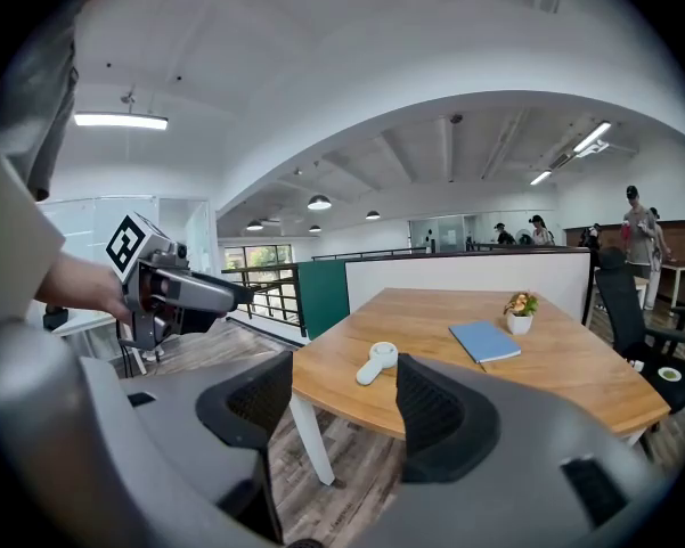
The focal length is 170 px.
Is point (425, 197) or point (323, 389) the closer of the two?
point (323, 389)

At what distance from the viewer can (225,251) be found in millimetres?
4691

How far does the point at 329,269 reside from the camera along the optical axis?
1559 millimetres

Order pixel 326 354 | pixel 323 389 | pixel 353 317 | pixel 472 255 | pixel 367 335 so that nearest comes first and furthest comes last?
pixel 323 389 < pixel 326 354 < pixel 367 335 < pixel 353 317 < pixel 472 255

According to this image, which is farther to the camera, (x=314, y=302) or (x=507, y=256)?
(x=314, y=302)

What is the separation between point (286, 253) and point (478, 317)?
19.476 ft

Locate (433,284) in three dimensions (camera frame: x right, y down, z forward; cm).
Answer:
(61.9, 7.2, 108.2)

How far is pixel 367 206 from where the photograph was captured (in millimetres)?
6033

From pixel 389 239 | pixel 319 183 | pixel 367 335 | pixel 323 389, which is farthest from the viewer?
pixel 389 239

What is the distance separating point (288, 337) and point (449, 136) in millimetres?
4917

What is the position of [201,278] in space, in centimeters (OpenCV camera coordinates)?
(-20.2, 0.8, 20.8)

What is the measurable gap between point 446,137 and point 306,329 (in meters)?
4.678

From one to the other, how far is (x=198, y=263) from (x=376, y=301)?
4.044 metres

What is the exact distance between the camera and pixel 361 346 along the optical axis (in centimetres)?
52.6

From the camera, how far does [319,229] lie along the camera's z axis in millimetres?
5893

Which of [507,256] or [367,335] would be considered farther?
[507,256]

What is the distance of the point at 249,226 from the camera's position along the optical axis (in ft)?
15.947

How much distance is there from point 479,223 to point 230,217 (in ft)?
26.563

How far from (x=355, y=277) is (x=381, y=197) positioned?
5.440 m

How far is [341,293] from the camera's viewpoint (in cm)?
152.2

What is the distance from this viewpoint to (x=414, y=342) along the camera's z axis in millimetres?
510

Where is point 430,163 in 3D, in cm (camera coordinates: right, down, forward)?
(259.3, -328.3, 420.0)

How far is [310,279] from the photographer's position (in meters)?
1.741
